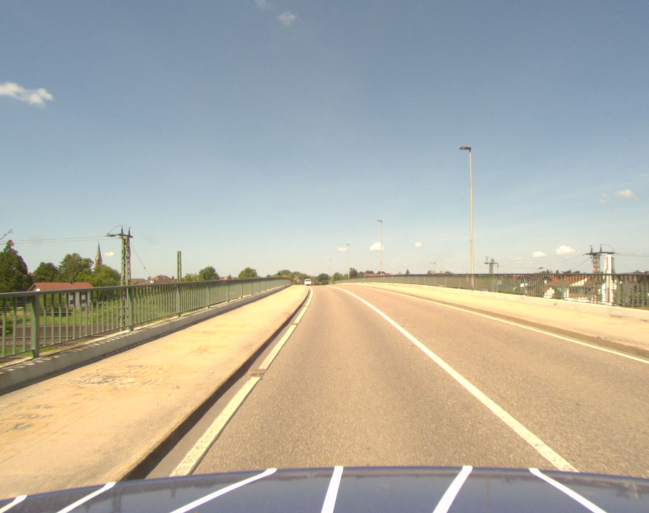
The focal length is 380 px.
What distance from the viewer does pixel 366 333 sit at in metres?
10.2

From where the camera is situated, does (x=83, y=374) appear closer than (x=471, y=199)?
Yes

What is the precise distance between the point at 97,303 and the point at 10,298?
96612 millimetres

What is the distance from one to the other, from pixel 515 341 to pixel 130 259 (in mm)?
30563

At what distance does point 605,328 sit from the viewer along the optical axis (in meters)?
8.67

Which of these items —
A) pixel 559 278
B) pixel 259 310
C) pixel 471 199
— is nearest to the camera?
pixel 559 278

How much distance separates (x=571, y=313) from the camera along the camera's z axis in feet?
37.7

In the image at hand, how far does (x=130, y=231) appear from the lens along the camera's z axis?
32.1 metres

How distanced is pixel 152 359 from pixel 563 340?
28.0 feet

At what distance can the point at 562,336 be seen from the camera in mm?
8131

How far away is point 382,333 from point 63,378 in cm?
704

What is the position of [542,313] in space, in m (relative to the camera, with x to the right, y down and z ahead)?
(6.98, 1.83, 11.79)

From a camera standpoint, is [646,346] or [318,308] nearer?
[646,346]

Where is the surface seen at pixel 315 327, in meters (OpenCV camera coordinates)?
(-0.23, 2.19, 11.65)

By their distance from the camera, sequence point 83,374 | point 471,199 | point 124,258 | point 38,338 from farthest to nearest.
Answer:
point 124,258
point 471,199
point 83,374
point 38,338

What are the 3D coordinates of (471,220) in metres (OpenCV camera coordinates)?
(8.39, -2.02, 21.34)

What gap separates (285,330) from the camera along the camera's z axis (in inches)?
436

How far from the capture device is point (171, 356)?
7.10 metres

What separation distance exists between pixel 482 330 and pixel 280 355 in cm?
554

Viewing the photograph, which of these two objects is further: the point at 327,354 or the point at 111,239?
the point at 111,239

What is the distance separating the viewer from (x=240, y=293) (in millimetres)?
17274

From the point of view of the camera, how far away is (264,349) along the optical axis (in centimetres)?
799

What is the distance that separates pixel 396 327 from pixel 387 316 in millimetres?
2927
